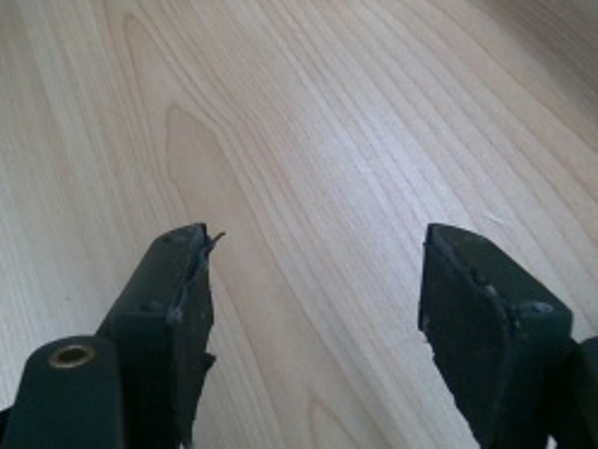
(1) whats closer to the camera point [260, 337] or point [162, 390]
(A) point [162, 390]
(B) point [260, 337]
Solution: A
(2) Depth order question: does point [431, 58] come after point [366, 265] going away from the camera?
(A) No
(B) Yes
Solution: B
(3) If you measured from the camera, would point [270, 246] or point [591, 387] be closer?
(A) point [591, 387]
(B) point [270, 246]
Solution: A
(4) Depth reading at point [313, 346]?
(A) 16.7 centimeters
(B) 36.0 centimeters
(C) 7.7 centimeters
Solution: A
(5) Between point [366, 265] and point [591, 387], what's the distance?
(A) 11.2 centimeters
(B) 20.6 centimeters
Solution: A
